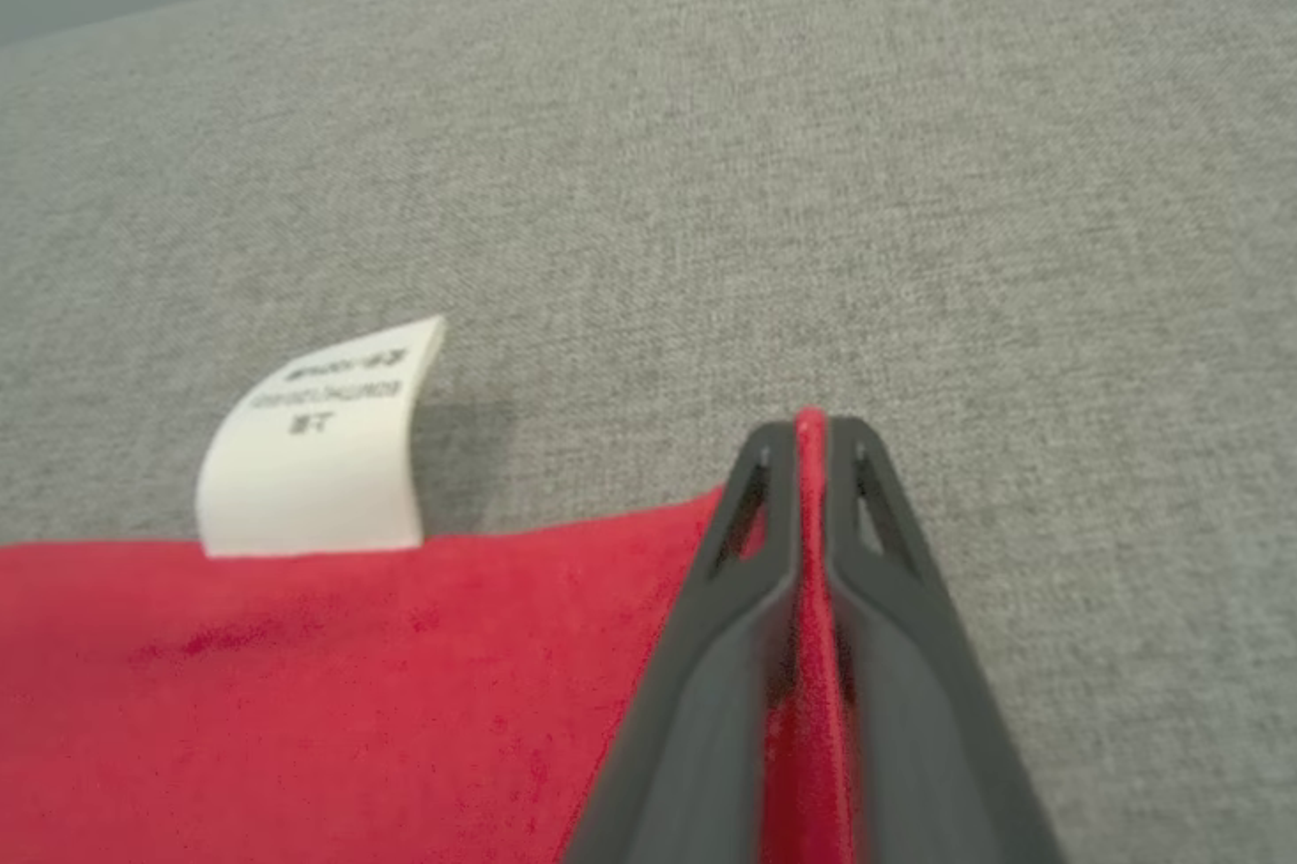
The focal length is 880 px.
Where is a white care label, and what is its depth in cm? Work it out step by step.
Pixel: (303, 478)
Endpoints: (319, 350), (324, 550)
Apparent span = √((324 − 319)² + (550 − 350)²) = 200 px
True span ≈ 2.7 cm
Distance from the camera = focal length × true span / apparent span = 880 × 2.7 / 200 = 11.9 cm
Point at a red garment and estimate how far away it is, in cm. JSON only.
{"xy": [91, 774], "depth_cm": 10.1}
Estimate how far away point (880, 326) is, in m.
0.125
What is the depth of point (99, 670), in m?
0.109
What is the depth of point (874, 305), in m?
0.127
